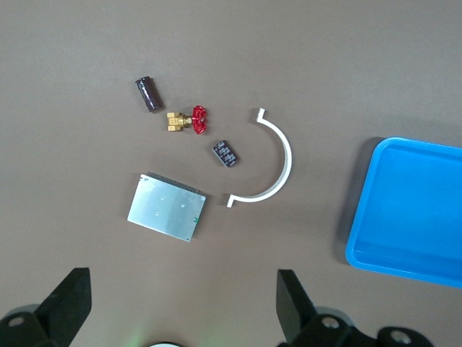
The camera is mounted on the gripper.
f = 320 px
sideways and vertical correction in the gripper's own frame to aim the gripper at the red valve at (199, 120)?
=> 0.3cm right and 10.9cm up
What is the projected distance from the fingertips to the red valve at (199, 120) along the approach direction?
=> about 41.6cm
